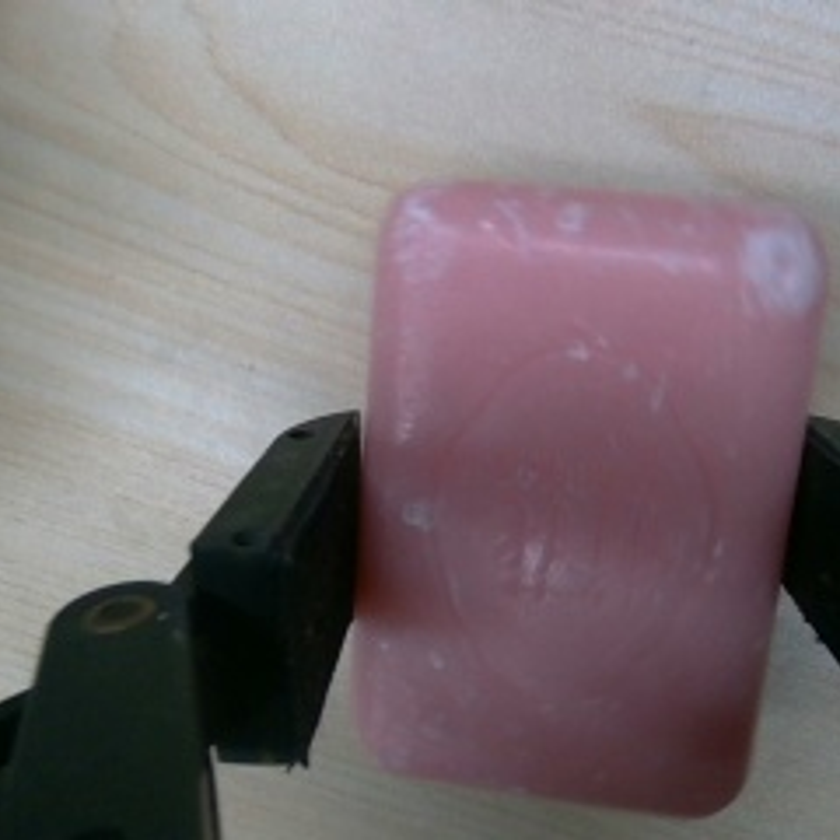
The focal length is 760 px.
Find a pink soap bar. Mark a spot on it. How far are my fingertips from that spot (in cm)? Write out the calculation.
Where the fingertips would meet: pixel (562, 463), depth ~ 11.2 cm
Pink soap bar: pixel (600, 320), depth ~ 7.9 cm
Forward = object depth - fingertip depth = 7.9 - 11.2 = -3.3 cm
Right of the fingertips ~ 0.1 cm
Down from the fingertips ~ -1.7 cm
Distance = sqrt(forward**2 + right**2 + down**2) = sqrt((-3.3)**2 + 0.1**2 + (-1.7)**2) = 3.7 cm
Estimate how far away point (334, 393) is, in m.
0.118
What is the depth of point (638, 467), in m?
0.082
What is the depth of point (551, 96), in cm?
10.8
